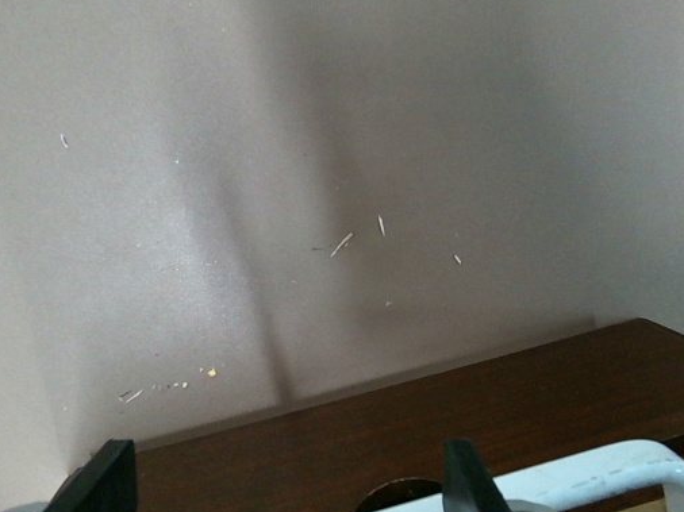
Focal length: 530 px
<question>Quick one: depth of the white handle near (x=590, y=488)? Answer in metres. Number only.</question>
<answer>0.147</answer>
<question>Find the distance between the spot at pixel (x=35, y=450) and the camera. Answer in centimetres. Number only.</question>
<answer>28.1</answer>
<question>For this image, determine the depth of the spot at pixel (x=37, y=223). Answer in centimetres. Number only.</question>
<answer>26.0</answer>
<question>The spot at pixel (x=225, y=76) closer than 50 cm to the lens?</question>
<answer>Yes</answer>
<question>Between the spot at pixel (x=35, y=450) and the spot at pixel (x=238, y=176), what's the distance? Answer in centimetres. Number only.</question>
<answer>18.9</answer>
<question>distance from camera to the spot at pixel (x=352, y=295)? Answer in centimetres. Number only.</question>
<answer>28.8</answer>
